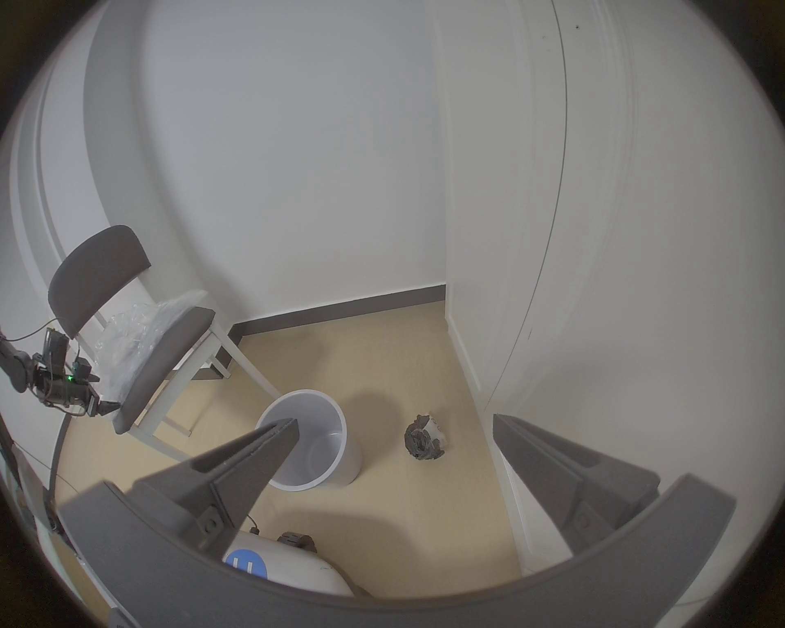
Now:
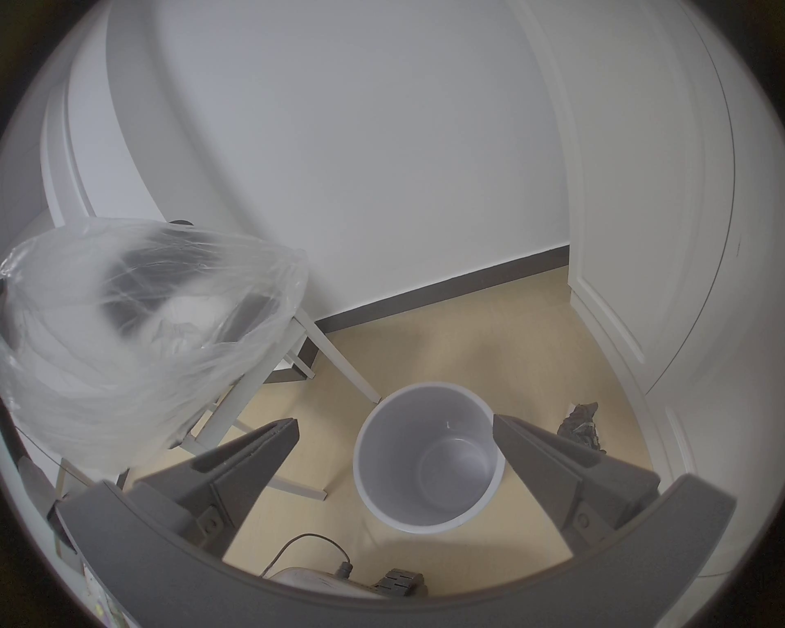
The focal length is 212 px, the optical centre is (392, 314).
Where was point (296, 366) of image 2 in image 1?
[213, 366]
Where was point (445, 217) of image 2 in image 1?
[352, 250]
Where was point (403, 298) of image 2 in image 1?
[312, 312]
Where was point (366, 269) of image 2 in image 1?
[282, 284]
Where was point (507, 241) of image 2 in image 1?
[403, 274]
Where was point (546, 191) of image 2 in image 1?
[441, 238]
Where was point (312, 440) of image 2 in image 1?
[227, 433]
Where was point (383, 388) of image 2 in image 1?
[287, 390]
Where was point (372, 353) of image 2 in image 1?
[281, 359]
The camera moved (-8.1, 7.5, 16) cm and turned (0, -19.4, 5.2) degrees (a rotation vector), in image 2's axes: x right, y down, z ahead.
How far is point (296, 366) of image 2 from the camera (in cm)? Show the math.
In image 1: (213, 366)
Lens distortion: too large to triangulate
Estimated depth ≈ 83.1 cm
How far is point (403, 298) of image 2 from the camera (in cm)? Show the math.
In image 1: (312, 312)
Lens distortion: small
Corrected for the turn = (312, 312) rotated by (0, 19.4, -5.2) degrees = (387, 316)
Shift in y = 316 - 298 = 18 px
Pixels from centre = 316 - 314 = 2 px
Depth = (focal length × move down - pixels from centre × move ahead) / shift = (212 × 7.5 - 2 × 16) / 18 = (1590 - 32) / 18 = 1558 / 18 = 86.6 cm
